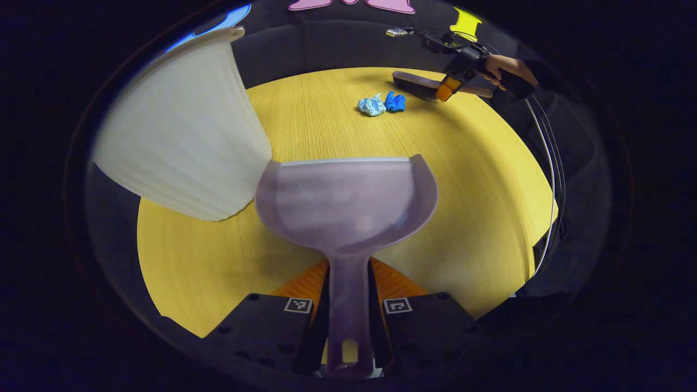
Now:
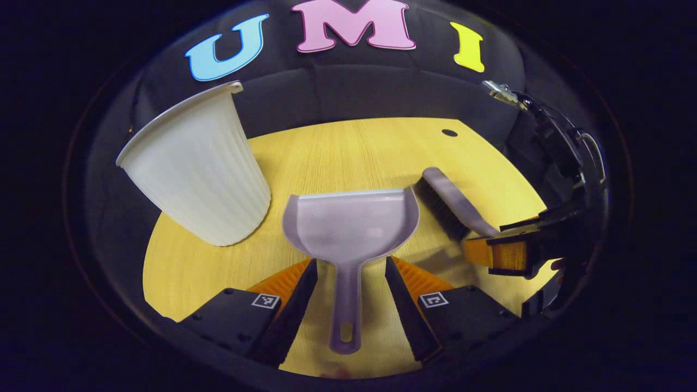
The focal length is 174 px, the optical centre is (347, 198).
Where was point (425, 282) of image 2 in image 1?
on the gripper
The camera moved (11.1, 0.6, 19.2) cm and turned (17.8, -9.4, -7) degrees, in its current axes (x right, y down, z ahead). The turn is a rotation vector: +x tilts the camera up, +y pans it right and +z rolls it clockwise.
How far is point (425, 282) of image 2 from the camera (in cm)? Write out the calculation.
Same point in image 1: it moves with the camera, so can't triangulate
Estimated depth ≈ 9.3 cm
